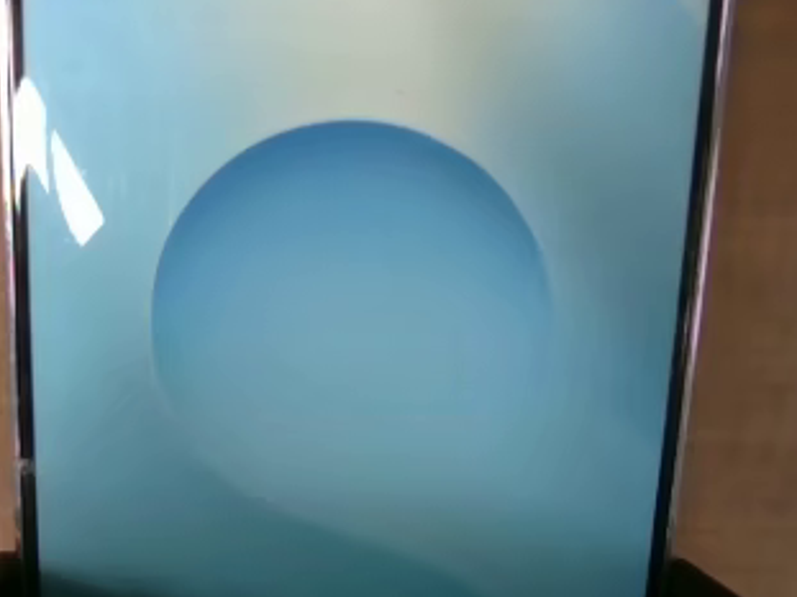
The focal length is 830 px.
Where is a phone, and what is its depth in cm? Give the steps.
Pixel: (362, 49)
Edge pixels: (14, 302), (698, 302)
Apparent size = 698 - 14 = 684 px
Actual size ≈ 7.2 cm
Distance from the camera = focal length * actual size / apparent size = 830 * 7.2 / 684 = 8.7 cm
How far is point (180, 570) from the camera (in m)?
0.09
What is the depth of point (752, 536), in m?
0.10
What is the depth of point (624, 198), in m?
0.09
